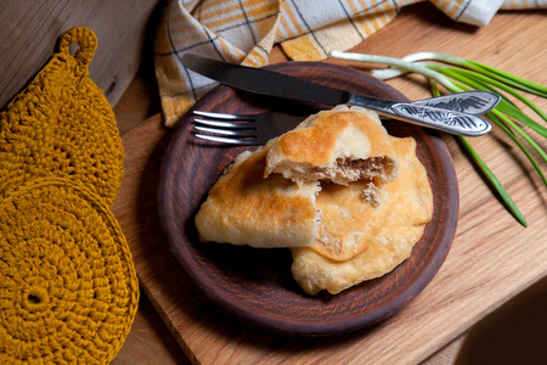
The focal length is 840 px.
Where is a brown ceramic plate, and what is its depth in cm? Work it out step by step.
Pixel: (270, 269)
Endpoints: (158, 196), (447, 252)
Apparent size = sqrt((447 - 158)^2 + (252 - 196)^2) = 294 px
True size ≈ 20.2 cm
Distance = focal length * true size / apparent size = 840 * 20.2 / 294 = 57.7 cm
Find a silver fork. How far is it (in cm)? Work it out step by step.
Pixel: (243, 127)
Endpoints: (193, 128), (305, 117)
Apparent size = sqrt((305 - 193)^2 + (128 - 117)^2) = 113 px
True size ≈ 8.2 cm
Distance = focal length * true size / apparent size = 840 * 8.2 / 113 = 61.0 cm
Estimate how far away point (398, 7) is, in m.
0.69
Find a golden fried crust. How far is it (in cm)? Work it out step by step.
Pixel: (378, 245)
Endpoints: (305, 291), (426, 175)
Apparent size = sqrt((426 - 305)^2 + (291 - 175)^2) = 168 px
True size ≈ 11.1 cm
Distance = focal length * true size / apparent size = 840 * 11.1 / 168 = 55.5 cm
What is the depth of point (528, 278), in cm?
59.4
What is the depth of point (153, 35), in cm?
67.8
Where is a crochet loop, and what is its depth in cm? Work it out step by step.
Pixel: (82, 41)
Endpoints: (61, 35), (94, 51)
Apparent size = sqrt((94 - 61)^2 + (51 - 35)^2) = 37 px
True size ≈ 2.4 cm
Distance = focal length * true size / apparent size = 840 * 2.4 / 37 = 54.5 cm
